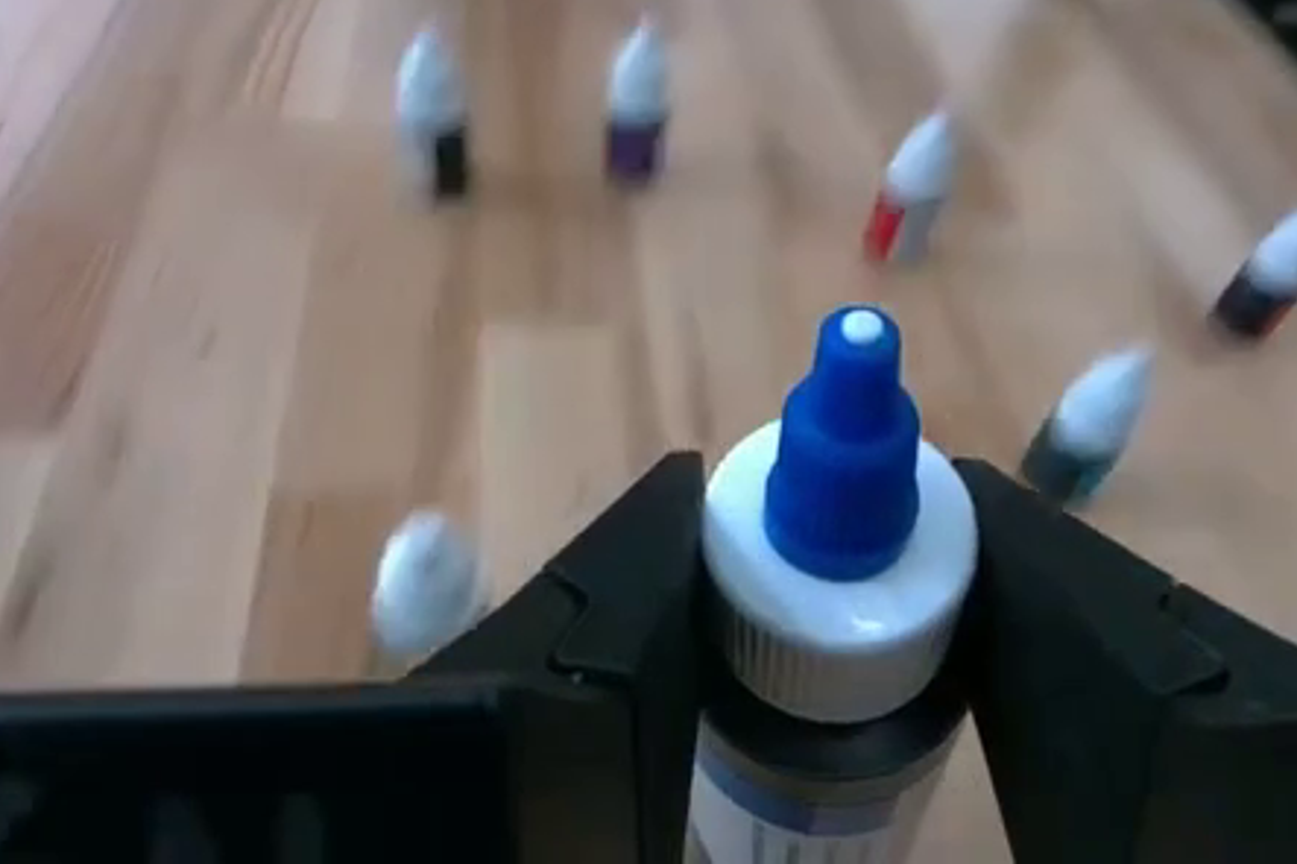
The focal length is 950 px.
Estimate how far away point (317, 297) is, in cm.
24.5
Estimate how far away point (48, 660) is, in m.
0.175
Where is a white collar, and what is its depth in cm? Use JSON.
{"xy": [830, 631], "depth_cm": 8.5}
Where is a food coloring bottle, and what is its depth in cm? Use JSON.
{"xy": [844, 540], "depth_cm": 8.6}
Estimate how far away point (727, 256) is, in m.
0.282
